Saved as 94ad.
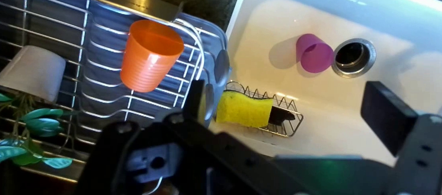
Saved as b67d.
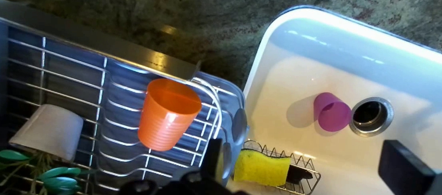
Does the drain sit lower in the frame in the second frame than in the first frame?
yes
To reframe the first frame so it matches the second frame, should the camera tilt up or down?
up
